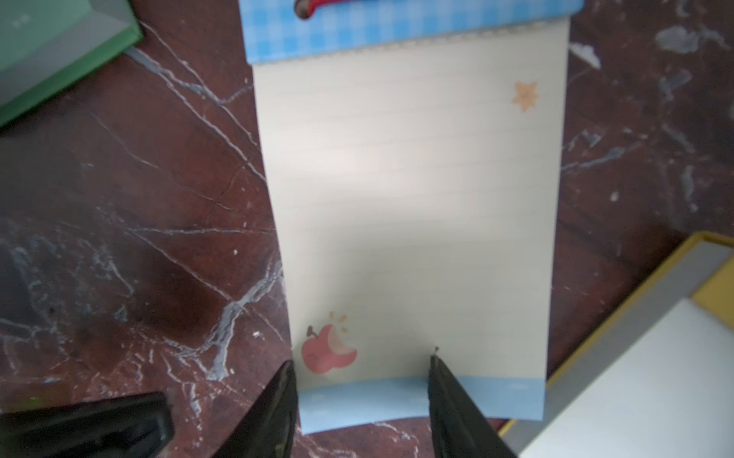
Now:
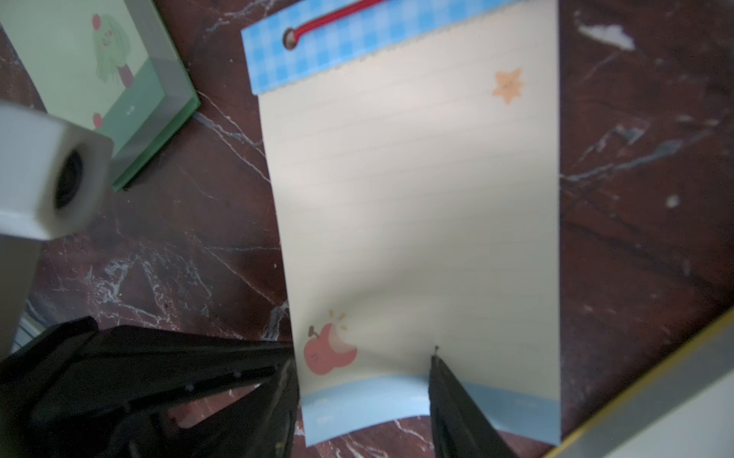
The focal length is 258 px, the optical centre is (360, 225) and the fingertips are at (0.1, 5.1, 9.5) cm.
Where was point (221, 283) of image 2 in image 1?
[151, 276]
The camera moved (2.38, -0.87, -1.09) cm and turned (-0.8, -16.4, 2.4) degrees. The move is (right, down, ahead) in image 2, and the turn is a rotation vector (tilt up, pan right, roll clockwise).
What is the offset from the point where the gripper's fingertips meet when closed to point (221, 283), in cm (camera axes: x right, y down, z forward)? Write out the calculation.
In image 1: (151, 276)
Lens distortion: small
Corrected for the turn = (151, 276) rotated by (0.8, 16.4, -2.4) degrees = (255, 270)
Parallax in x = 255 - 221 = 34 px
Pixels from centre = 255 - 360 = -105 px
Depth = (focal length * move right - pixels from centre * move ahead) / parallax = (258 * 2.38 - (-105) * (-1.09)) / 34 = (614.04 - 114.45) / 34 = 499.59 / 34 = 14.7 cm
Right of the camera: about -7.9 cm
Down from the camera: about 3.1 cm
Offset = (right, down, depth) - fingertips = (-7.9, 3.1, 14.7) - (0.1, 5.1, 9.5) = (-8.0, -2.0, 5.2) cm
Would the fingertips close on that exact spot? no
